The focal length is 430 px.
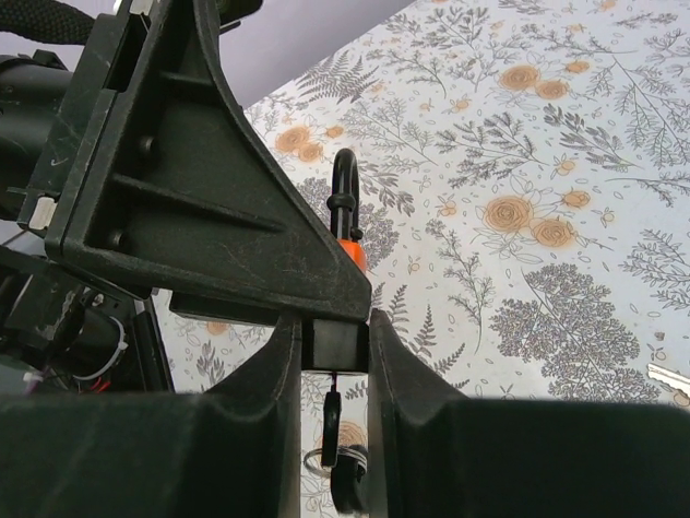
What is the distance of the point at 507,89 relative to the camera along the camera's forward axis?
45.5cm

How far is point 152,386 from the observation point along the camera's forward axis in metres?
0.390

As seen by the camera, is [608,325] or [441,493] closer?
[441,493]

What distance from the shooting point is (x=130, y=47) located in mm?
139

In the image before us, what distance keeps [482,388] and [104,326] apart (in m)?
0.342

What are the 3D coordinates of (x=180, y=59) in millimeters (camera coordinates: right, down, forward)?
(-52, -63, 134)

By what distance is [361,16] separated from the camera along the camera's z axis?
63.6cm

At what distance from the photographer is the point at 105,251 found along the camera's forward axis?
4.24 inches

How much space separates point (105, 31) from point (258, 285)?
0.094 meters

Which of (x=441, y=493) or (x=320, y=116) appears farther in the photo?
(x=320, y=116)

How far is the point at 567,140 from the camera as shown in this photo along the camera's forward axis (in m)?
0.394

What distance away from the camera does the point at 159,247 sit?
120mm

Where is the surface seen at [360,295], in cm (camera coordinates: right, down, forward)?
(0.5, 1.1, 12.7)

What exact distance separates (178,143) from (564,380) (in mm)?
280

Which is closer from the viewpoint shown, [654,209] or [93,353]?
[654,209]

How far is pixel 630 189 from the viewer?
347mm

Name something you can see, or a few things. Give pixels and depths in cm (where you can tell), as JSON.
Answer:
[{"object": "orange padlock", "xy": [353, 255], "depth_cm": 13.9}, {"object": "ring", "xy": [356, 449]}, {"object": "black key", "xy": [336, 345], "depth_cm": 11.3}]

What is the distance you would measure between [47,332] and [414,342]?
0.287 metres
